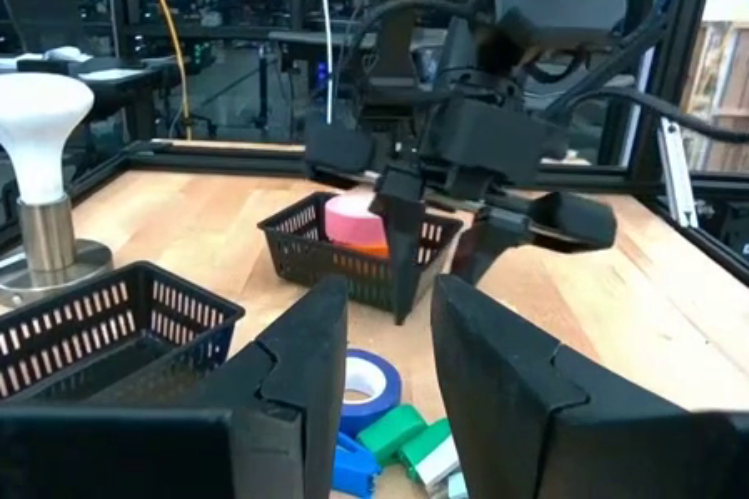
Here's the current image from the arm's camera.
<question>How far off are the gripper fingertips from the black basket at <122, 339>?</question>
<answer>About 337 mm.</answer>
<question>Is the white lamp at <25, 107> leftward or rightward of the gripper?</question>
<answer>Left.</answer>
<question>To center the gripper on the green roll at <401, 424>, go left or right?</question>
<answer>Right.</answer>
<question>Is the green roll at <401, 424> beyond where the jaws end up after a 70 mm advance along their pointing direction? Yes or no?</question>
<answer>Yes.</answer>
<question>What's the along-axis gap between the gripper tips and the white lamp at <25, 107>?</question>
<answer>About 300 mm.</answer>
